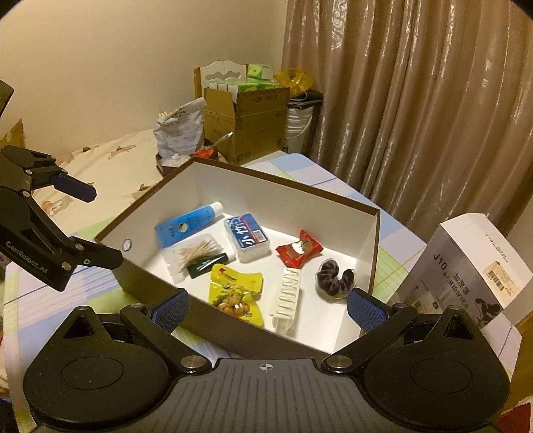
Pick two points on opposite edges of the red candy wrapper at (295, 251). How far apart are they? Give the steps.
True size: about 6.8 cm
Opposite edges: (282, 261), (313, 238)
Size in pixels = sqrt((313 - 282)^2 + (261 - 238)^2) = 39 px
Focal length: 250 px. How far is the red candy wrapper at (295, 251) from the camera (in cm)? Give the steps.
Distance = focal length * true size / size in pixels = 250 * 6.8 / 39 = 43.6 cm
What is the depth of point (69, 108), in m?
1.048
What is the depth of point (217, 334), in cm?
25.9
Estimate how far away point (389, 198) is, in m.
1.378
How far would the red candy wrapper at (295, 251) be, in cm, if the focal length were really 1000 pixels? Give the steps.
Distance = focal length * true size / size in pixels = 1000 * 6.8 / 39 = 174.4 cm
